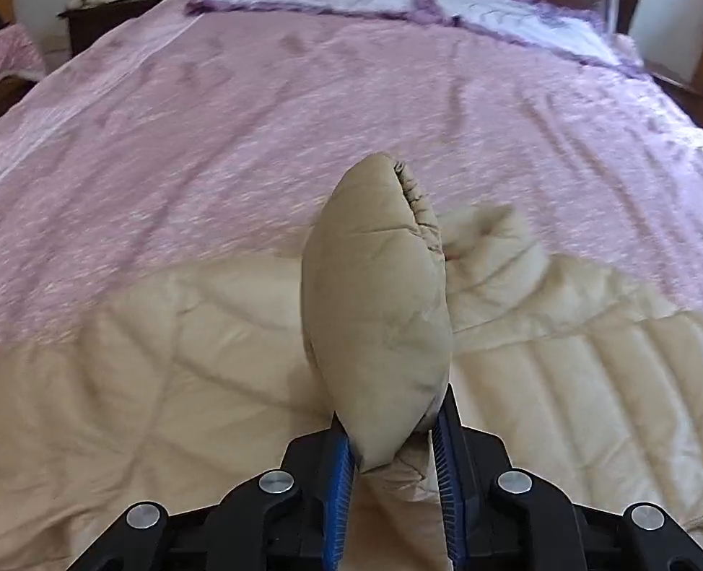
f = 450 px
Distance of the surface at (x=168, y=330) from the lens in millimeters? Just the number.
247
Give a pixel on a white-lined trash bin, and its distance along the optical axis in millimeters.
no white-lined trash bin in this image
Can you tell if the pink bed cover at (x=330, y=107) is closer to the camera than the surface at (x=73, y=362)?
no
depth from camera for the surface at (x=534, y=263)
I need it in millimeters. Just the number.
299
